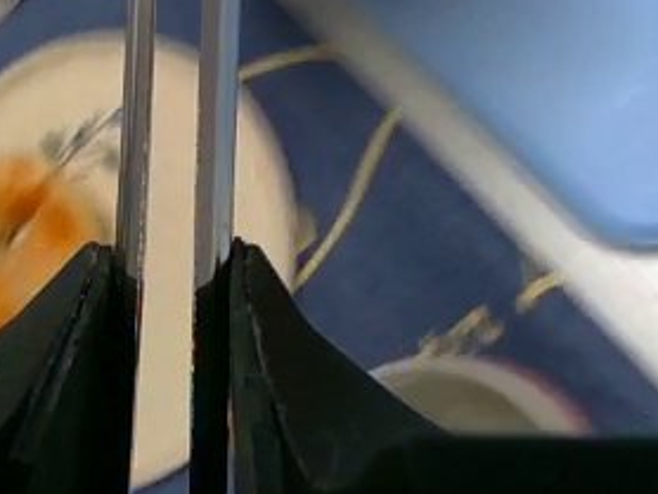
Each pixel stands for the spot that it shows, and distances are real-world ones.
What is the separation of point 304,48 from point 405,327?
4.98 inches

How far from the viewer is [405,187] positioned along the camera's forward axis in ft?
1.238

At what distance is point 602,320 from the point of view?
13.90 inches

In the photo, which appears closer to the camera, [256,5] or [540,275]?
[540,275]

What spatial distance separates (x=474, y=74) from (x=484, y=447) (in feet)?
1.149

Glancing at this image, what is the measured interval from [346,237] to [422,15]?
9.7 centimetres

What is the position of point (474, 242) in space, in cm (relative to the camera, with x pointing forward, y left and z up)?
(36.6, -5.5, 0.3)

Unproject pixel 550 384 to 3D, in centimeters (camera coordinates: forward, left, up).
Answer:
(35.3, -7.9, -4.9)

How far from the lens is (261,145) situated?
1.288 ft

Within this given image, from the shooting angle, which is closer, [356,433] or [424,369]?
[356,433]

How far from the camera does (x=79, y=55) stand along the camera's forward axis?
43.2cm

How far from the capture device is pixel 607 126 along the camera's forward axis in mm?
356

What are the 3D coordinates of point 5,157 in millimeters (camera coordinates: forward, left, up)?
(441, 159, 44)

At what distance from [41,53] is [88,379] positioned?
372 millimetres

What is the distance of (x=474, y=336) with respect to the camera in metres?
0.364

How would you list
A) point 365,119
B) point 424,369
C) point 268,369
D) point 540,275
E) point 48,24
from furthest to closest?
1. point 48,24
2. point 365,119
3. point 540,275
4. point 424,369
5. point 268,369

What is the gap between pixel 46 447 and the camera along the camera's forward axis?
73 mm

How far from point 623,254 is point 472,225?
55mm

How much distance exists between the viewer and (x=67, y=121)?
43.4 cm

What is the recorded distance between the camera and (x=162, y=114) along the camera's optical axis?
41.0 centimetres

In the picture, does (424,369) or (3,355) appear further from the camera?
(424,369)

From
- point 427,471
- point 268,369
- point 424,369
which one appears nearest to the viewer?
point 427,471

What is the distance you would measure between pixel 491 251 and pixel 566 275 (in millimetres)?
28
